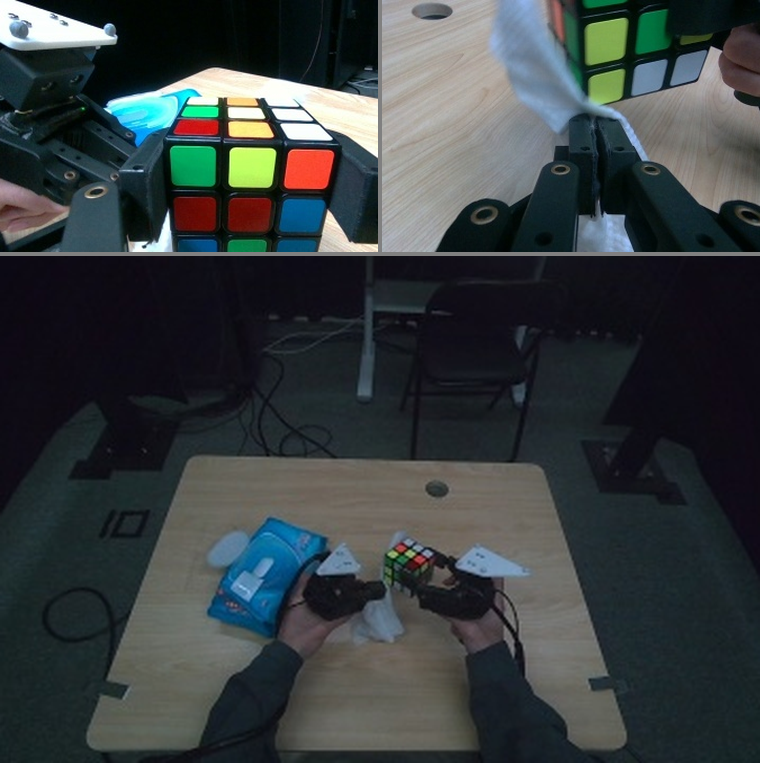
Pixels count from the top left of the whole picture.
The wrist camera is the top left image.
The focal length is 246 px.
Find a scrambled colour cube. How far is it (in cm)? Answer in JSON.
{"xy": [250, 168], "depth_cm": 7.2}
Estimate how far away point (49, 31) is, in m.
0.117
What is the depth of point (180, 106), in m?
0.332
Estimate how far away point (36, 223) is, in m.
0.181
